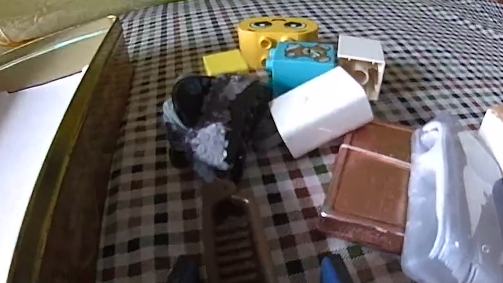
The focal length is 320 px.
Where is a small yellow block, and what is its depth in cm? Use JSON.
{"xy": [224, 63], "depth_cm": 18.6}
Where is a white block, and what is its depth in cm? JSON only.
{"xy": [364, 64], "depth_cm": 18.8}
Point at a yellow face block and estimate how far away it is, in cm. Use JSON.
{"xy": [276, 33], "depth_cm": 21.3}
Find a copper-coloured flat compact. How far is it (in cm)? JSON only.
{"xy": [366, 186], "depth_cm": 13.4}
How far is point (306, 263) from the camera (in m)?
0.129
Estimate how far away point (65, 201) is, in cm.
11.1
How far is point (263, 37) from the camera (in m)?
0.215
